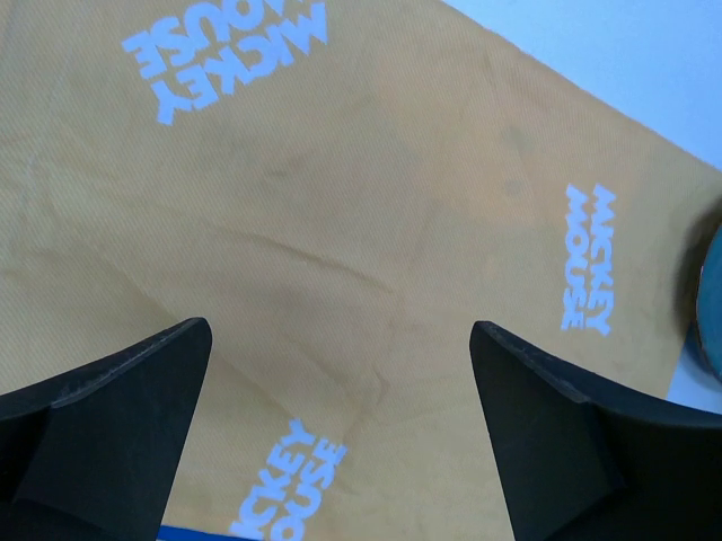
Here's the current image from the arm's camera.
Which of the spot at pixel column 393, row 212 and the spot at pixel column 630, row 96 is at the greater distance from the camera? Answer in a sentence. -> I think the spot at pixel column 630, row 96.
Report the depth value at the spot at pixel column 296, row 316. Answer in a sentence. -> I'd estimate 304 mm.
depth of the spot at pixel column 489, row 92
Answer in a sentence. -> The camera is 324 mm from the spot at pixel column 489, row 92.
Quick one: depth of the spot at pixel column 534, row 326? Answer in a sentence. -> It's 361 mm away.
Depth check: which is nearer the camera, the spot at pixel column 671, row 116 or the spot at pixel column 357, row 292? Answer in a sentence. -> Pretty sure it's the spot at pixel column 357, row 292.
